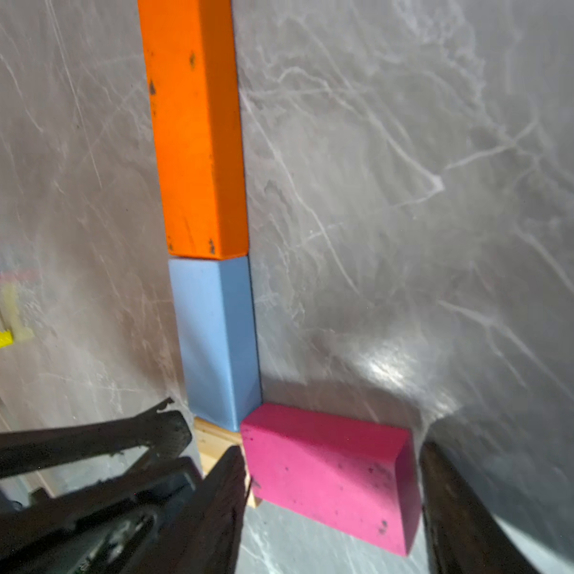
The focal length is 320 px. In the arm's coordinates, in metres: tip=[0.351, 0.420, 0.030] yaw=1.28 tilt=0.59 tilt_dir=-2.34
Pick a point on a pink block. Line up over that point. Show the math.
Pink block: pixel (332, 467)
Where the gripper would land: (337, 462)
Gap right in the picture ≈ -0.002 m
Gap up in the picture ≈ -0.002 m
Picture right, in the arm's axes = (cos(yaw), sin(yaw)) = (cos(1.28), sin(1.28)) = (0.287, 0.958)
Picture up, in the arm's axes = (-sin(yaw), cos(yaw)) = (-0.958, 0.287)
Move = gap right × picture right + gap up × picture up = -0.002 × (0.287, 0.958) + (-0.002) × (-0.958, 0.287) = (0.001, -0.002) m
Goal = tip + move = (0.351, 0.420) + (0.001, -0.002) = (0.352, 0.418) m
Length of the move = √(0.001² + (-0.002)²) = 0.002 m
Lined up before the move (within 0.02 m)? 0.002 < 0.02, so yes
